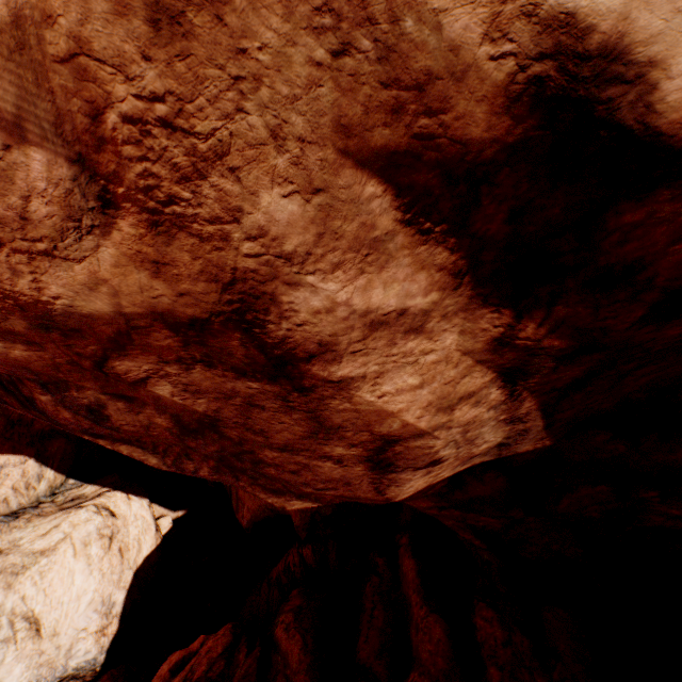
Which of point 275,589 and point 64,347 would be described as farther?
point 275,589

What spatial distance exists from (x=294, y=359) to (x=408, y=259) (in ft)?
2.94

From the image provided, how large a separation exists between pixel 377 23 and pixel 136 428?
360cm

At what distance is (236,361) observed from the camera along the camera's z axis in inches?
88.2

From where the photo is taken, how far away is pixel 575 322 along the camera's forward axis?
211cm

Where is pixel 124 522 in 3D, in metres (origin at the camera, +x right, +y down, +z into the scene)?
(-6.32, 5.29, 9.94)

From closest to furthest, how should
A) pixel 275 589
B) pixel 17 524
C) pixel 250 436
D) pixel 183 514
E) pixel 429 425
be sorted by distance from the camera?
pixel 429 425
pixel 250 436
pixel 17 524
pixel 275 589
pixel 183 514

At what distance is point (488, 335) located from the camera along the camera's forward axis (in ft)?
7.29

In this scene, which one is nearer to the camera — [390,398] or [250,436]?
[390,398]

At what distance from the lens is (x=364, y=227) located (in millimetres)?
1611

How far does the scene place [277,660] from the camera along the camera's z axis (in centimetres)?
641

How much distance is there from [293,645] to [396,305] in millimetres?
7521

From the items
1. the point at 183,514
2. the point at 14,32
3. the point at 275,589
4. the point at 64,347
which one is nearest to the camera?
the point at 14,32

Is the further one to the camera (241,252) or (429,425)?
(429,425)

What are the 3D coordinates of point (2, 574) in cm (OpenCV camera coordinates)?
(-773, 534, 779)

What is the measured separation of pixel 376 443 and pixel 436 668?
18.0 ft

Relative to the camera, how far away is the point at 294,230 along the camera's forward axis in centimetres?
157

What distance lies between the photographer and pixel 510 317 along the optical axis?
212 centimetres

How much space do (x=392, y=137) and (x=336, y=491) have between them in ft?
11.5

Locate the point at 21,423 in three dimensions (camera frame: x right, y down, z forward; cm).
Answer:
(-903, 234, 965)

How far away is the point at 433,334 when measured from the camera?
2.16 m

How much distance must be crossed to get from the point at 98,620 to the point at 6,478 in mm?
4408

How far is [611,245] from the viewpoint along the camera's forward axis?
163 cm
